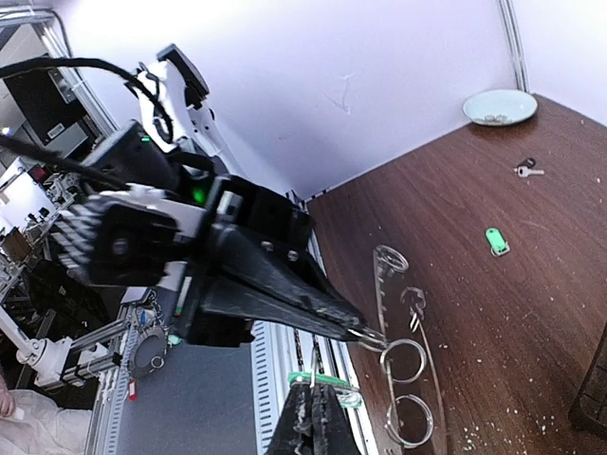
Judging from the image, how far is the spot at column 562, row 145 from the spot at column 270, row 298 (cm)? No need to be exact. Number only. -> 68
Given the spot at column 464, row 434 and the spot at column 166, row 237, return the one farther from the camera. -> spot at column 464, row 434
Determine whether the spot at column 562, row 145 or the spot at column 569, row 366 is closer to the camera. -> spot at column 569, row 366
